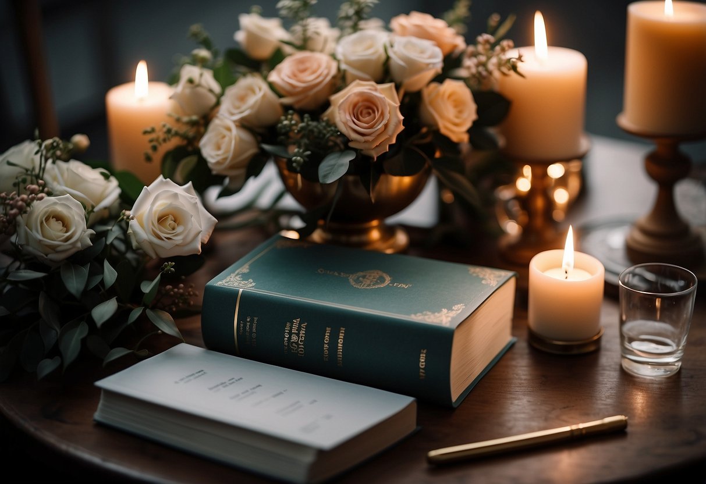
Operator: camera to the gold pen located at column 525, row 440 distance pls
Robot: 79.6 centimeters
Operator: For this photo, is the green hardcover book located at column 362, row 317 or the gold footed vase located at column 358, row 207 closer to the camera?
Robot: the green hardcover book
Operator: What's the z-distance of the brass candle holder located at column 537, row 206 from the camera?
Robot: 103.9 centimeters
